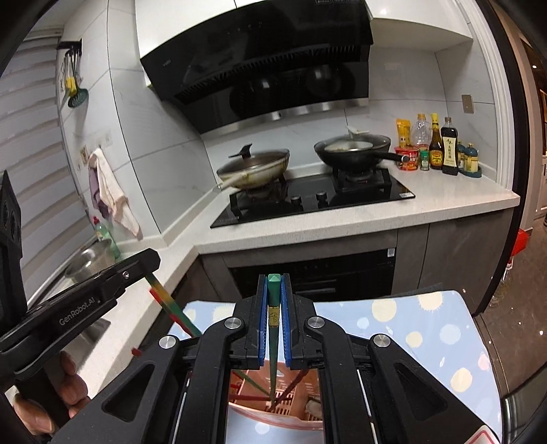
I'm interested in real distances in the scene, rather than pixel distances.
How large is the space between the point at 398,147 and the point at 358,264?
0.661m

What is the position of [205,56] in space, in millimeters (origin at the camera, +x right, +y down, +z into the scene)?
(-260, -652, 565)

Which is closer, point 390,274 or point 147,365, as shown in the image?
point 147,365

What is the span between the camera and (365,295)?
0.735 m

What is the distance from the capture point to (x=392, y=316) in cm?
34.0

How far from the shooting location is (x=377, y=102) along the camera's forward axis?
859mm

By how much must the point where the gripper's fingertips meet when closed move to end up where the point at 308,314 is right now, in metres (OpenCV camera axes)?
(0.014, 0.002, -0.039)

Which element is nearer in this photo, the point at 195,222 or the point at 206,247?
the point at 206,247

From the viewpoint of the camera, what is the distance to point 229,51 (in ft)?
1.837

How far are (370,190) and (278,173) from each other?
364 millimetres

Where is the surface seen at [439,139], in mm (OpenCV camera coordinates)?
(775, -423, 701)

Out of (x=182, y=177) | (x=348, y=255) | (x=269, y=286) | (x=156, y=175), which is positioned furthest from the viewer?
(x=182, y=177)

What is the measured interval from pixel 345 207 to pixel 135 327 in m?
0.708

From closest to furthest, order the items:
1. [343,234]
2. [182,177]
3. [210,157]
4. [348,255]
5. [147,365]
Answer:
[147,365]
[343,234]
[348,255]
[182,177]
[210,157]

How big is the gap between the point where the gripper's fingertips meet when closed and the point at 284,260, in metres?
0.568

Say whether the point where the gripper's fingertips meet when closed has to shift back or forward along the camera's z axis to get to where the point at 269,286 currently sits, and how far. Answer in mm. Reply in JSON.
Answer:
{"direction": "back", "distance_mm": 18}

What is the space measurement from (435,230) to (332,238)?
365 mm

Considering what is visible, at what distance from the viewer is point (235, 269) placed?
0.756m

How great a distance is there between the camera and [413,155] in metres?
0.797

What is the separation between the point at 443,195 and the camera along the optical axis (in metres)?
0.567

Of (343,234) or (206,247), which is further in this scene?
(206,247)

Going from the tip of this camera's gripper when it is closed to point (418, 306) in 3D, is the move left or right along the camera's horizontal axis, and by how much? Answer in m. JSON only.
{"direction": "right", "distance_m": 0.287}

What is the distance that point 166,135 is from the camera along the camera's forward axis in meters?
0.786

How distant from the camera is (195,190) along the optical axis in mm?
999

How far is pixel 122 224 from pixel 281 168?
697 mm

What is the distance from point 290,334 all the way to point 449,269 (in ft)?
2.888

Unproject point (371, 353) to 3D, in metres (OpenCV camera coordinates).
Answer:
(0.037, 0.047, 0.065)
